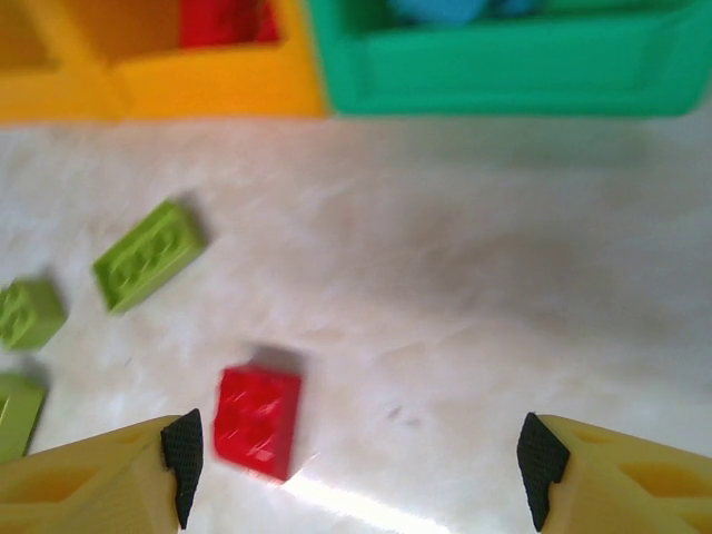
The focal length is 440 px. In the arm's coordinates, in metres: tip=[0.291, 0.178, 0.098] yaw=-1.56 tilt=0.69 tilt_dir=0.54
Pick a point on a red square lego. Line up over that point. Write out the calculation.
Red square lego: pixel (256, 419)
Going straight down, the gripper lands at: (444, 386)
Error right in the picture ≈ -0.075 m
Error up in the picture ≈ -0.015 m
Picture right, in the arm's axes = (cos(yaw), sin(yaw)) = (cos(-1.56), sin(-1.56)) = (0.011, -1.000)
Picture up, in the arm's axes = (-sin(yaw), cos(yaw)) = (1.000, 0.011)
Move = error right * picture right + error up * picture up = -0.075 * (0.011, -1.000) + (-0.015) * (1.000, 0.011) = (-0.016, 0.075) m
Goal = tip + move = (0.291, 0.178) + (-0.016, 0.075) = (0.275, 0.253) m
Distance to move = sqrt((-0.016)^2 + 0.075^2) = 0.077 m
Lined up before the move (within 0.02 m)? 0.077 >= 0.02, so no
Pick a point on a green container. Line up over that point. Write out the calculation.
Green container: pixel (584, 56)
Going straight down, the gripper lands at: (444, 386)
Error right in the picture ≈ 0.054 m
Error up in the picture ≈ 0.102 m
Picture right, in the arm's axes = (cos(yaw), sin(yaw)) = (cos(-1.56), sin(-1.56)) = (0.011, -1.000)
Picture up, in the arm's axes = (-sin(yaw), cos(yaw)) = (1.000, 0.011)
Move = error right * picture right + error up * picture up = 0.054 * (0.011, -1.000) + 0.102 * (1.000, 0.011) = (0.103, -0.053) m
Goal = tip + move = (0.291, 0.178) + (0.103, -0.053) = (0.394, 0.125) m
Distance to move = sqrt(0.103^2 + (-0.053)^2) = 0.116 m
Lined up before the move (within 0.02 m)? 0.116 >= 0.02, so no
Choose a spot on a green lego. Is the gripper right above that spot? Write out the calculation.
Green lego: pixel (167, 239)
Going straight down, the gripper lands at: (444, 386)
Error right in the picture ≈ -0.138 m
Error up in the picture ≈ 0.069 m
Picture right, in the arm's axes = (cos(yaw), sin(yaw)) = (cos(-1.56), sin(-1.56)) = (0.011, -1.000)
Picture up, in the arm's axes = (-sin(yaw), cos(yaw)) = (1.000, 0.011)
Move = error right * picture right + error up * picture up = -0.138 * (0.011, -1.000) + 0.069 * (1.000, 0.011) = (0.067, 0.139) m
Goal = tip + move = (0.291, 0.178) + (0.067, 0.139) = (0.358, 0.317) m
Distance to move = sqrt(0.067^2 + 0.139^2) = 0.154 m
Lined up (within 0.02 m)? 0.154 >= 0.02, so no
